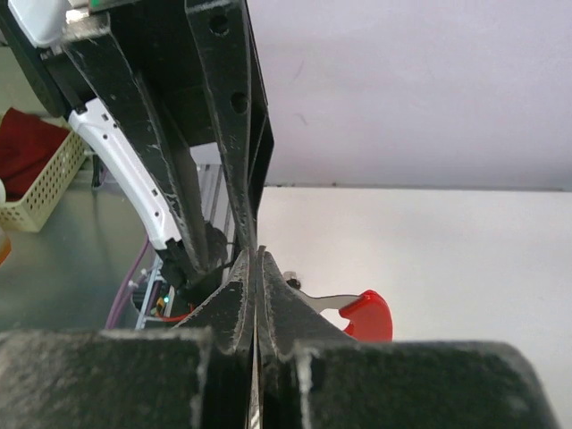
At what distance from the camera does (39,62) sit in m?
0.392

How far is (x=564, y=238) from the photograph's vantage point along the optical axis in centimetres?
69.9

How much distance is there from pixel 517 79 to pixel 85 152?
0.808 m

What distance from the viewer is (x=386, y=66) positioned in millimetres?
660

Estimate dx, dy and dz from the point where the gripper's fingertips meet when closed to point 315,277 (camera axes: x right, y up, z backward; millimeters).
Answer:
(58, -85, -483)

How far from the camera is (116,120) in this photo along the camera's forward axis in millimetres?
161

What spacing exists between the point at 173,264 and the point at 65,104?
0.226 metres

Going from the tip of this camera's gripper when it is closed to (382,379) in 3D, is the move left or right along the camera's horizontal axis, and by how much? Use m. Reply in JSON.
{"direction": "right", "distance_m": 0.020}

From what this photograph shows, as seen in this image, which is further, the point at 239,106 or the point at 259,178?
the point at 259,178

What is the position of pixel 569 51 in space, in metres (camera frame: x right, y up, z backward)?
(0.451, 0.260, -0.642)

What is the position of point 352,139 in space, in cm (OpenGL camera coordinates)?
(12.9, 14.7, -76.9)

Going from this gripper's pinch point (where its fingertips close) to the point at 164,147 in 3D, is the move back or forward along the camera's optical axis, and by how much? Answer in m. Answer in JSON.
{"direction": "forward", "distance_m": 0.021}

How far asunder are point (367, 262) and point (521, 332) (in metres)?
0.237

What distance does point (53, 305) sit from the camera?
0.577 metres

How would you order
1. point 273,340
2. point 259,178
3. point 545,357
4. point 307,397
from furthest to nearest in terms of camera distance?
point 545,357
point 259,178
point 273,340
point 307,397

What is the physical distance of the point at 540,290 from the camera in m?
0.625

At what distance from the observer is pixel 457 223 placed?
719 mm

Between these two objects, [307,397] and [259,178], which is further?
[259,178]

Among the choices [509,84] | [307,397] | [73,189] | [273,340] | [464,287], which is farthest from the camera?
[73,189]

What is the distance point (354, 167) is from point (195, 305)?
1.444ft

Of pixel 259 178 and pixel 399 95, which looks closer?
pixel 259 178

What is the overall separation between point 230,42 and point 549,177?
2.916 ft

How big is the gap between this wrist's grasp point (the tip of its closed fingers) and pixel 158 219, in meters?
0.349

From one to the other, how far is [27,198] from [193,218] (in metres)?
0.589

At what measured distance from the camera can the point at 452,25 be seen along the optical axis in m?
0.612

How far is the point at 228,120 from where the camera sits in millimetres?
164

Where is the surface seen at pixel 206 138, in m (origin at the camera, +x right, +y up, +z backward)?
(-0.046, 0.043, -0.217)
